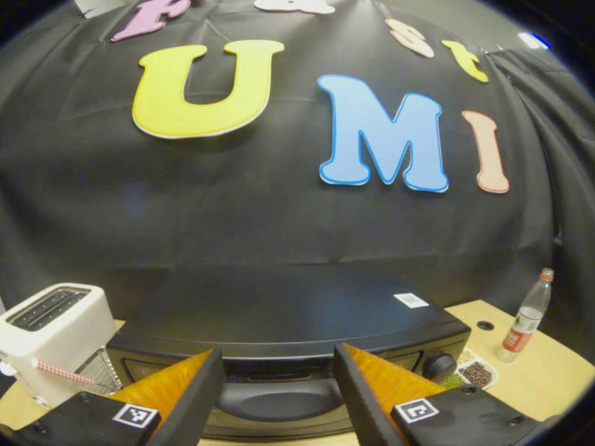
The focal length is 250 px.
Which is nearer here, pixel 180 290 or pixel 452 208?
pixel 180 290

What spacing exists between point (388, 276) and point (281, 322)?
0.744ft

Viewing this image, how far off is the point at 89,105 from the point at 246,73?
408mm

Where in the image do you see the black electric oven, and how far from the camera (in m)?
[287,323], 0.216 m

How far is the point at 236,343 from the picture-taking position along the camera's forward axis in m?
0.18

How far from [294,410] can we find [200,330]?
0.382 ft

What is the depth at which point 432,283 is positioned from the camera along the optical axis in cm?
60.8

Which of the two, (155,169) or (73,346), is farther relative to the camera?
(155,169)

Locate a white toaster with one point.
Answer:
(47, 330)

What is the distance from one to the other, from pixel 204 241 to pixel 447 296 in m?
0.71

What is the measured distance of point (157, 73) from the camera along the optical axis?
42.2 cm

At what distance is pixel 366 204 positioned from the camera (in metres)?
0.56

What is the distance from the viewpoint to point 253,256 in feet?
1.68

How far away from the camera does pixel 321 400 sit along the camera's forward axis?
127 mm

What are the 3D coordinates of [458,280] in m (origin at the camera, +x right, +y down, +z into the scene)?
(0.506, 0.184, 0.629)

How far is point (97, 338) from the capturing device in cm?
24.3

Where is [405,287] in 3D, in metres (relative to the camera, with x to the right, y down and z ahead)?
(0.159, 0.103, 0.324)

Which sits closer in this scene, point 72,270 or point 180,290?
point 180,290

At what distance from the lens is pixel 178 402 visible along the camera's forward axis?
67 mm
